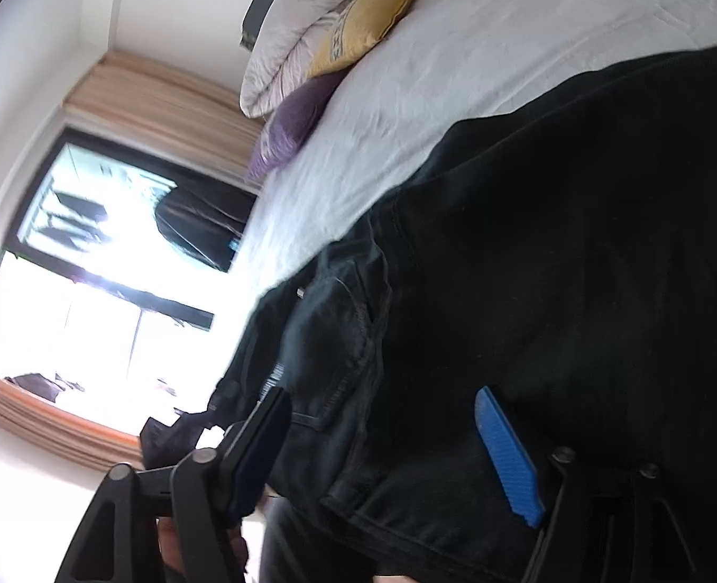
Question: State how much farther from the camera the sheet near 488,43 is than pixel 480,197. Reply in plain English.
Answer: About 91 millimetres further away.

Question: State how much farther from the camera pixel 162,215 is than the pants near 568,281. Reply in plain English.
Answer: About 1689 millimetres further away.

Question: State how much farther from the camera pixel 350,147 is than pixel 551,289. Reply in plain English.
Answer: About 338 millimetres further away.

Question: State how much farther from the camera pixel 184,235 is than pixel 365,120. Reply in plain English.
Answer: About 1398 millimetres further away.

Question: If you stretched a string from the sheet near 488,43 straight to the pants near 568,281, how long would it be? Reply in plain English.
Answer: About 283 millimetres, straight-line.

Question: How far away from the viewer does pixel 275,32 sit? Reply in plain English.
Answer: 1066 millimetres.

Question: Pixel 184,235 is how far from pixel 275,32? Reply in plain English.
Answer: Roughly 1328 millimetres in a straight line.

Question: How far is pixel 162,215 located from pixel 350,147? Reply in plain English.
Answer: It comes to 1868 millimetres.

